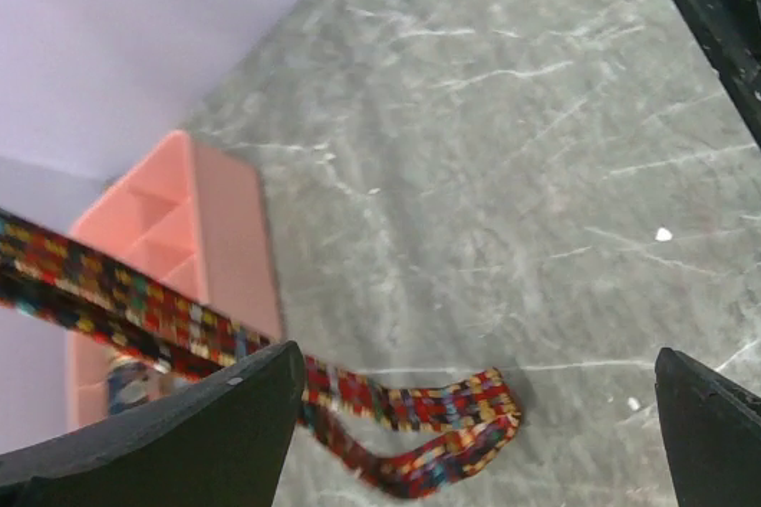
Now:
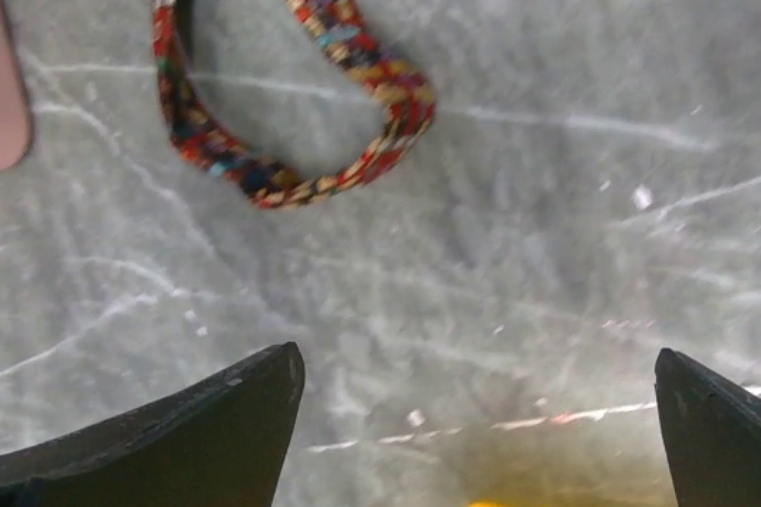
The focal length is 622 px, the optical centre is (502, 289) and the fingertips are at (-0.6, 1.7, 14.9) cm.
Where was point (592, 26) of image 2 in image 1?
[586, 309]
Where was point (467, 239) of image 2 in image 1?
[536, 446]
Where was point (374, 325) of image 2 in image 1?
out of view
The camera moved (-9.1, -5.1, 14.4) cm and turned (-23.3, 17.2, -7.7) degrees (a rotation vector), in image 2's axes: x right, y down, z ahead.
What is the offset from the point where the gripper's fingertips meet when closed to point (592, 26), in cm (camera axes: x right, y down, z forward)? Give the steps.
In image 1: (586, 309)
Lens distortion: small
Corrected for the turn = (586, 309) rotated by (23.3, -17.2, 7.7) degrees = (410, 42)
Shift in x = 410 - 592 = -182 px
Pixels from centre = 410 - 502 = -92 px
Depth = (focal length * move right - pixels from centre * move ahead) / shift = (622 * (-9.1) - (-92) * 14.4) / (-182) = (-5660.2 - (-1324.8)) / (-182) = -4335.4 / (-182) = 23.8 cm
Right of the camera = (x - centre x) * depth / focal length = (592 - 502) * 23.8 / 622 = 3.4 cm
Down from the camera = (y - centre y) * depth / focal length = (26 - 289) * 23.8 / 622 = -10.1 cm
From the fingertips = (right, down, depth) - fingertips = (3.4, -10.1, 23.8) - (-0.6, 1.7, 14.9) = (4.0, -11.8, 8.9) cm
Between the fingers? no
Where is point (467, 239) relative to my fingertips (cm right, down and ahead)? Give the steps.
In image 1: (536, 446)
Lens distortion: small
Corrected for the turn = (536, 446) rotated by (23.3, -17.2, 7.7) degrees = (341, 179)
Shift in x = 341 - 467 = -126 px
Pixels from centre = 341 - 502 = -161 px
Depth = (focal length * move right - pixels from centre * move ahead) / shift = (622 * (-9.1) - (-161) * 14.4) / (-126) = (-5660.2 - (-2318.4)) / (-126) = -3341.8 / (-126) = 26.5 cm
Right of the camera = (x - centre x) * depth / focal length = (467 - 502) * 26.5 / 622 = -1.5 cm
Down from the camera = (y - centre y) * depth / focal length = (239 - 289) * 26.5 / 622 = -2.1 cm
From the fingertips = (right, down, depth) - fingertips = (-1.5, -2.1, 26.5) - (-0.6, 1.7, 14.9) = (-0.9, -3.8, 11.6) cm
Between the fingers? no
